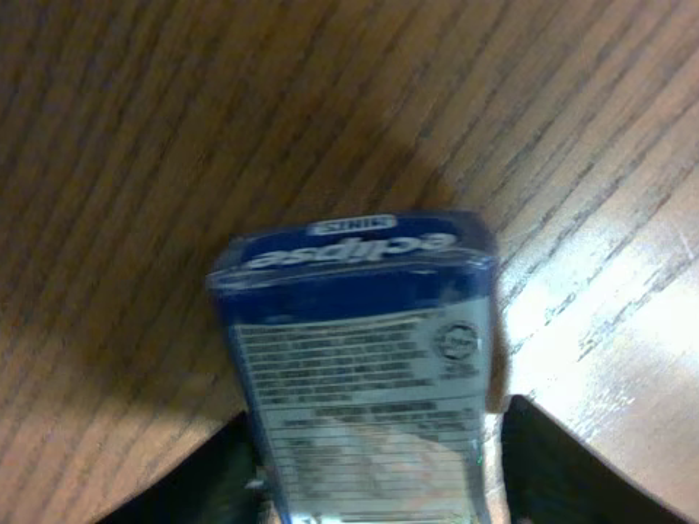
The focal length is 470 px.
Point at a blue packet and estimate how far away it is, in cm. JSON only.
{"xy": [354, 296], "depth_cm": 6.5}
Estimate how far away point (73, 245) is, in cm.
8.1
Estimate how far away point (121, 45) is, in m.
0.069
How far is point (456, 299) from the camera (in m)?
0.065
